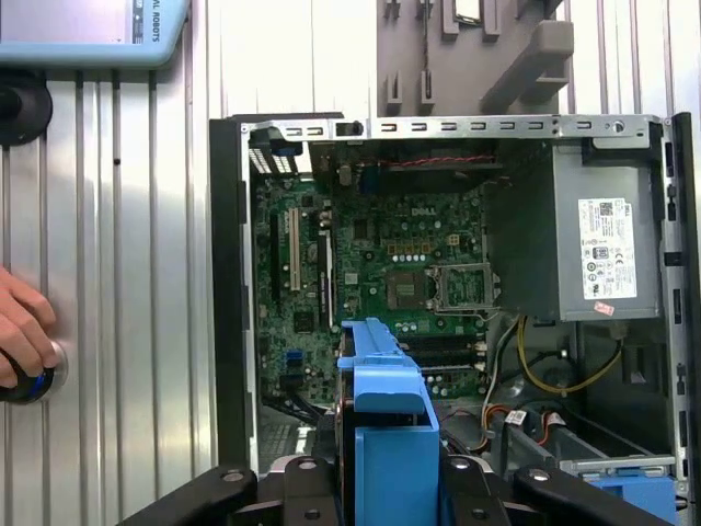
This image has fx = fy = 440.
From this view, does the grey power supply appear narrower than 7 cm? No
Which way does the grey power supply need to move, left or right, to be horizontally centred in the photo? Left
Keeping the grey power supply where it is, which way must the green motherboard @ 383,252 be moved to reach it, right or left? Right
